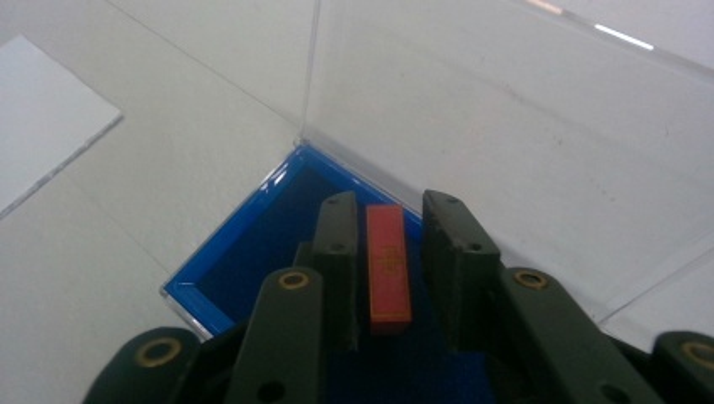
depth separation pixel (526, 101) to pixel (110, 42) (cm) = 3
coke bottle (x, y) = Not in this picture.
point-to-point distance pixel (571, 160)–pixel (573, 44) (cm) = 8
